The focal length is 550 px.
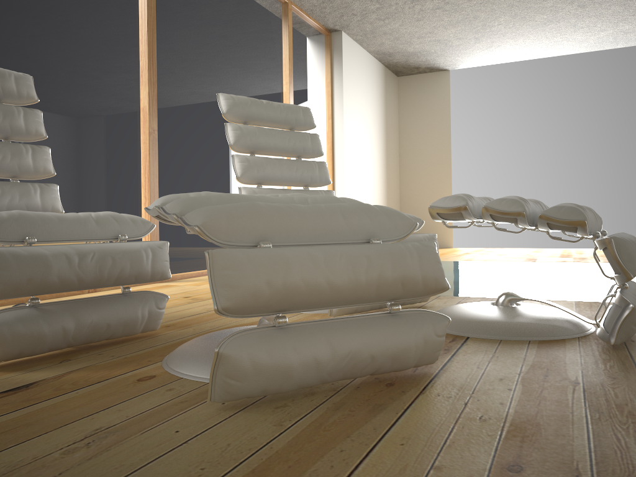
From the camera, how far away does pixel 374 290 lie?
3.79 ft

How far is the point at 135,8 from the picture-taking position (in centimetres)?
333

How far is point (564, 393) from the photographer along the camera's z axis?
3.60 ft

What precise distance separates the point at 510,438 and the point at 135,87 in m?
3.05

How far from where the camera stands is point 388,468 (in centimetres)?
77

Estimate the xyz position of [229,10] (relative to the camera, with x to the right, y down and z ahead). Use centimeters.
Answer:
(-68, -163, 425)

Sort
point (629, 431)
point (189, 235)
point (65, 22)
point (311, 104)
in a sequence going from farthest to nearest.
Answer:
1. point (311, 104)
2. point (189, 235)
3. point (65, 22)
4. point (629, 431)

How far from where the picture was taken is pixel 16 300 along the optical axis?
8.39 feet

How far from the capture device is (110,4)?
315 centimetres

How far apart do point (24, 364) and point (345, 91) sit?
200 inches

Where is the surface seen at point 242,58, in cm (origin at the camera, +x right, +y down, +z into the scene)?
(-60, -131, 441)

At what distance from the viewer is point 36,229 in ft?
4.85

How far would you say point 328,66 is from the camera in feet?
19.7

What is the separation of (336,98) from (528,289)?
12.2ft

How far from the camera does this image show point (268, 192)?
8.09 ft

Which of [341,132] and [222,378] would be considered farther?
[341,132]

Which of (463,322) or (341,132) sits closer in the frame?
(463,322)

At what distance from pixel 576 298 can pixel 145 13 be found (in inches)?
114

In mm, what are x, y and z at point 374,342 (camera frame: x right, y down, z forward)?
(118, 250, 1144)

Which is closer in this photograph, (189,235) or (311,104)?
(189,235)

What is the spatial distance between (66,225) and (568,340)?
1470 millimetres

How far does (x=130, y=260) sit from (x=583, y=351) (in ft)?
4.16

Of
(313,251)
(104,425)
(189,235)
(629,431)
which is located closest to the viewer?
(629,431)
